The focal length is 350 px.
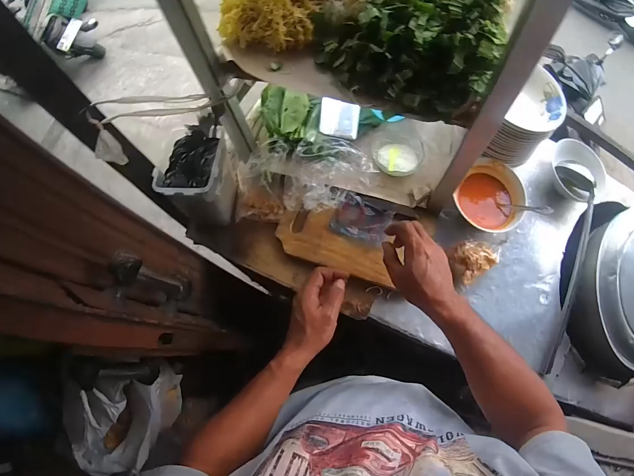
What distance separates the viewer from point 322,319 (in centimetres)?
47.0

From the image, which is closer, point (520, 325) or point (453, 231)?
point (520, 325)

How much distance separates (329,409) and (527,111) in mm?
606

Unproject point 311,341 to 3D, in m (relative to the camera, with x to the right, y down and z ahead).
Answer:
(-0.008, 0.142, 0.466)

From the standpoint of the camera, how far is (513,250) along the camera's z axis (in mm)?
620

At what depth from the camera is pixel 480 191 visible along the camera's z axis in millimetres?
626

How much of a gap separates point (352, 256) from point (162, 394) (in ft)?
1.446

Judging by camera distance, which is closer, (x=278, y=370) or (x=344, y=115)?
(x=278, y=370)

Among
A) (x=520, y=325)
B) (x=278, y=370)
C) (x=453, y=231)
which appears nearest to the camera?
(x=278, y=370)

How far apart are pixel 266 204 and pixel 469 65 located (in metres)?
0.442

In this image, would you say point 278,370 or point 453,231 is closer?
point 278,370

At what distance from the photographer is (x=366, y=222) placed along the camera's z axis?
629mm

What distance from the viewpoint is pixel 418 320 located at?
60.2 cm

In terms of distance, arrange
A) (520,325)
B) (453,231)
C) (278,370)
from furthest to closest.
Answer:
(453,231)
(520,325)
(278,370)

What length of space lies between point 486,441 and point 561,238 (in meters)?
0.494

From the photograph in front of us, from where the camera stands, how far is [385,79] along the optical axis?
1.227 feet

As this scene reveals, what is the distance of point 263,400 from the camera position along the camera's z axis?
42.8cm

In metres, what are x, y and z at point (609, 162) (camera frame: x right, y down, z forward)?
(2.199, -0.586, 1.905)

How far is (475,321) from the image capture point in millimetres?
420

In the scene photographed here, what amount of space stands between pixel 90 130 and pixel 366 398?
50.9 cm

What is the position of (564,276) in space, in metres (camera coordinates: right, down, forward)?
(0.489, 0.074, 0.562)

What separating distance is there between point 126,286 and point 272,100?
0.454 metres

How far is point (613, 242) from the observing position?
0.505m
